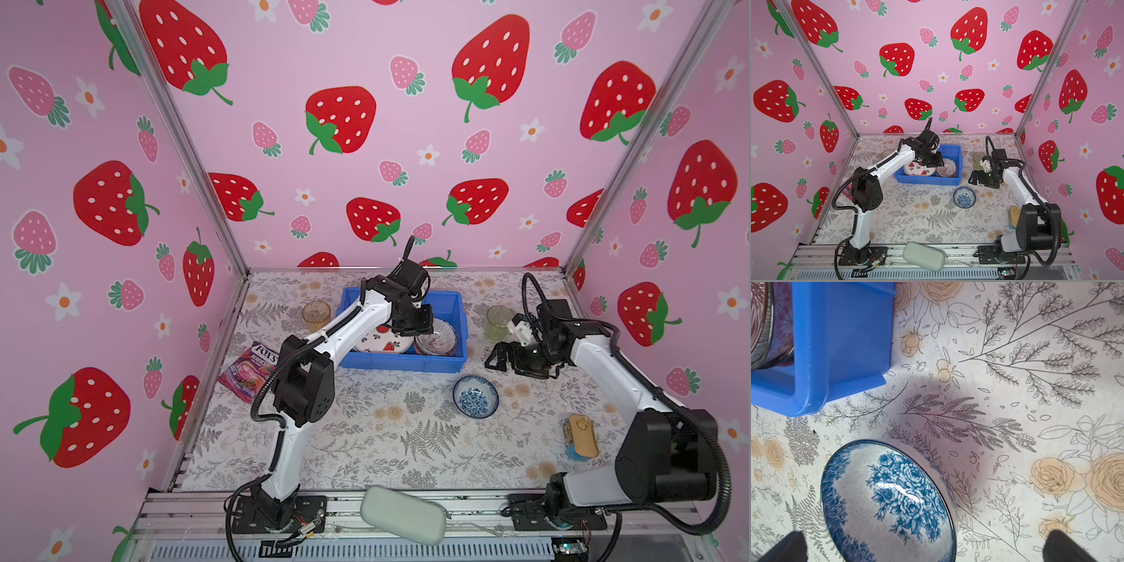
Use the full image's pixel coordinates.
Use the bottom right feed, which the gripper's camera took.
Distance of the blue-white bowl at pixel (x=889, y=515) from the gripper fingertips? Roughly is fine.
Estimated at 15cm.
